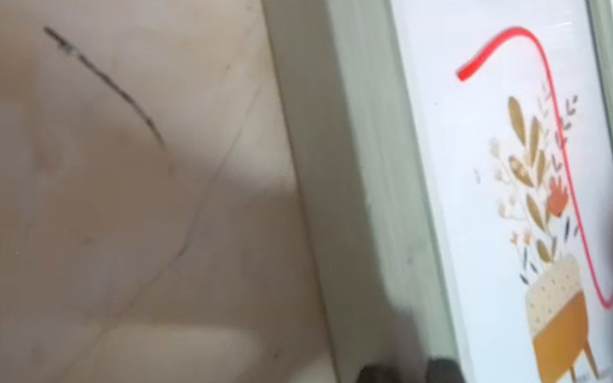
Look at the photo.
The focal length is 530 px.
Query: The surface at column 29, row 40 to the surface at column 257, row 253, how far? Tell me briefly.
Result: Approximately 48 mm.
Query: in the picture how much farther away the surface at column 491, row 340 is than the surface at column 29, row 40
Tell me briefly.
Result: Around 49 mm, I think.
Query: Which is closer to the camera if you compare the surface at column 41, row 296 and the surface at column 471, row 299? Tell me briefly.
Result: That would be the surface at column 41, row 296.
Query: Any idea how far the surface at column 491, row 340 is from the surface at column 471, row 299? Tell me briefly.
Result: Somewhere around 13 mm.
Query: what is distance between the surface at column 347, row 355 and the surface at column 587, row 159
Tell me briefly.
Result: Estimated: 104 mm.
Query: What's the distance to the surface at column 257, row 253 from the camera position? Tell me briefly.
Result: Approximately 100 mm.
